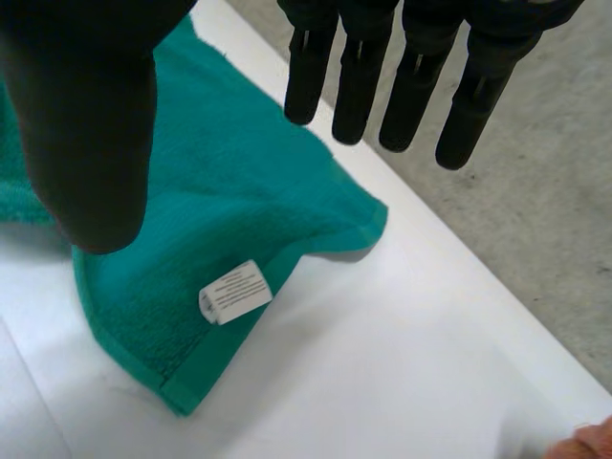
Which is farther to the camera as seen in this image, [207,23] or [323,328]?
[207,23]

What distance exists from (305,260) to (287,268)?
0.02m

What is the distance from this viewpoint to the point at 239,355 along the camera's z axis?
0.22 metres

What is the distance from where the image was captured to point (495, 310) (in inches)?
17.61

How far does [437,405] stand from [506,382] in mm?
119

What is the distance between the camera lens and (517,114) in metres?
0.50

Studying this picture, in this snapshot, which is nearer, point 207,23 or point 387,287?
point 387,287

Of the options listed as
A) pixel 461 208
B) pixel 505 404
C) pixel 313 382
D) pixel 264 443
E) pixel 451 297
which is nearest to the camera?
pixel 264 443

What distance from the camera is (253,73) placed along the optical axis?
1.893ft

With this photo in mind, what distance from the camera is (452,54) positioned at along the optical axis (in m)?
0.53

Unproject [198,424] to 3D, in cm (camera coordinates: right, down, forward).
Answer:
(-5.0, 9.6, 18.1)

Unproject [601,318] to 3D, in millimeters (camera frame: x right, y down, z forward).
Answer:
(393, 122, 491)

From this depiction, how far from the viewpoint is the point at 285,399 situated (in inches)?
8.22

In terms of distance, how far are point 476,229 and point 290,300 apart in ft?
1.32

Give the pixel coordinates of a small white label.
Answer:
(234,291)

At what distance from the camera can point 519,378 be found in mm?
368

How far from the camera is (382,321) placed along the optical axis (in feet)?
1.00

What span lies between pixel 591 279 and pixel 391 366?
0.38m
